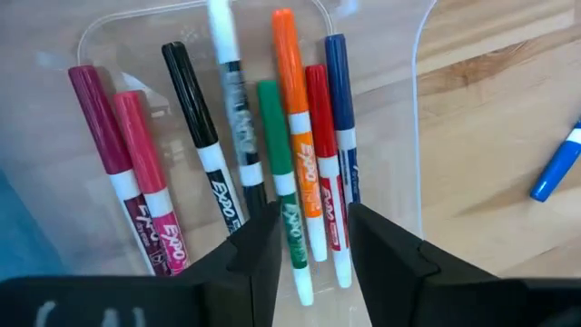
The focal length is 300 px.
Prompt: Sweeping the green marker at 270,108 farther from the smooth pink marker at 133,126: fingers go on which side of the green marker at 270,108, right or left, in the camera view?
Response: left

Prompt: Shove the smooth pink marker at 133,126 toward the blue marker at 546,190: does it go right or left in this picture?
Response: right

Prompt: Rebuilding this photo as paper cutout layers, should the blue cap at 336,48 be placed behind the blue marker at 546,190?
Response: no

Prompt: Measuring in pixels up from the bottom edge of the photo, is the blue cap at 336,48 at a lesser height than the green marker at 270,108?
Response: no

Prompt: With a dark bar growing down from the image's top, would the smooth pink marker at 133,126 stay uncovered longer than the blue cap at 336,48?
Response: yes

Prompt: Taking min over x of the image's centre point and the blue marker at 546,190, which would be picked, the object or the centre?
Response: the centre

